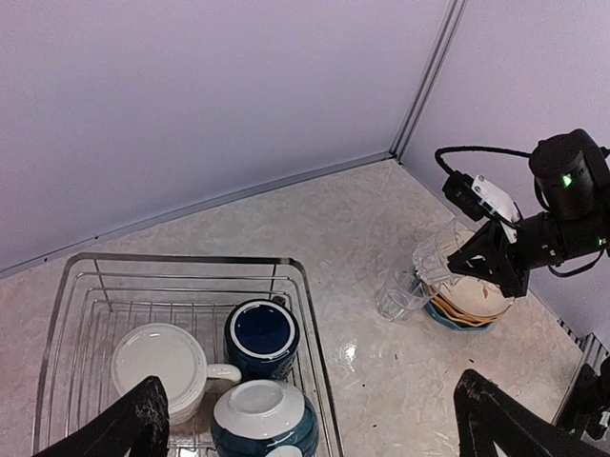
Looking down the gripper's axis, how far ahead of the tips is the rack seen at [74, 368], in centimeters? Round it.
17 cm

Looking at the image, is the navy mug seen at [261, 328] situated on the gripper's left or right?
left

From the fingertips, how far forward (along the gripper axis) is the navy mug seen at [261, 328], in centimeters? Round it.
21 cm

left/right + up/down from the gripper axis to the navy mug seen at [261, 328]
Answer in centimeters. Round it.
left 5 cm and down 16 cm

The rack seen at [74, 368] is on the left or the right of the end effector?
left

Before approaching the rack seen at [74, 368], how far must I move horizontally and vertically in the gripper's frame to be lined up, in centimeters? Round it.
left 31 cm and down 24 cm

